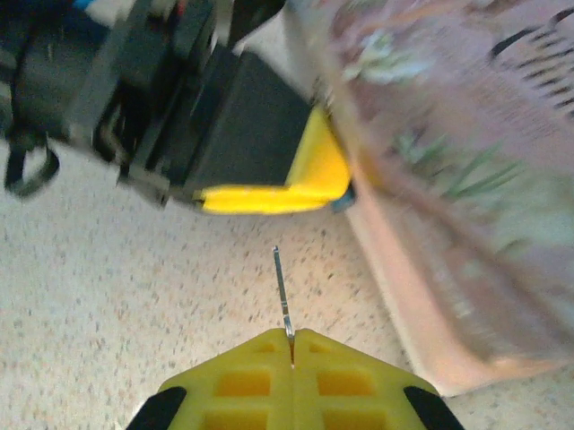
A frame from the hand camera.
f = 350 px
* **depth reading for point <159, 159>:** 13 centimeters
* **Distance (point <159, 159>, point <439, 160>):** 10 centimeters
* **sensor-to-point <39, 410> distance:** 21 centimeters
* **point <527, 398> camera distance:** 16 centimeters
* **lens-to-point <439, 160> distance:** 13 centimeters
* **distance from point <134, 232> to point <81, 67>:** 16 centimeters
